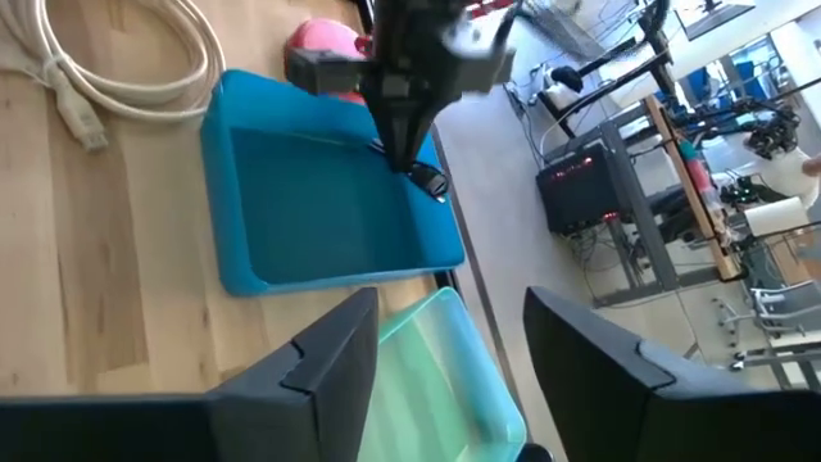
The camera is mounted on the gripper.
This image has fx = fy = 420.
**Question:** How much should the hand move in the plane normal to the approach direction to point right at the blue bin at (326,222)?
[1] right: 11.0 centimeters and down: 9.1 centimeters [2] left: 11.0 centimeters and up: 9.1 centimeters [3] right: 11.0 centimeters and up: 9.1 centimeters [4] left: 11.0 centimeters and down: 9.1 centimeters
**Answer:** [4] left: 11.0 centimeters and down: 9.1 centimeters

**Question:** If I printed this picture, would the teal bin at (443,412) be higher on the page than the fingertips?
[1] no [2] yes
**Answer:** [1] no

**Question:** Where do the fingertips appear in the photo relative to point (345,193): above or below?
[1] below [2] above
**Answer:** [1] below

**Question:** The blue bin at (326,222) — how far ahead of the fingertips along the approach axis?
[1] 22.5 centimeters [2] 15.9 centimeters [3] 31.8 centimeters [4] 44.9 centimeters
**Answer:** [3] 31.8 centimeters

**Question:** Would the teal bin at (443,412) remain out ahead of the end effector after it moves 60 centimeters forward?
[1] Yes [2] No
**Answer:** [2] No

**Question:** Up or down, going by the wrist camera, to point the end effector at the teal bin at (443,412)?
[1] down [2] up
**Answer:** [1] down

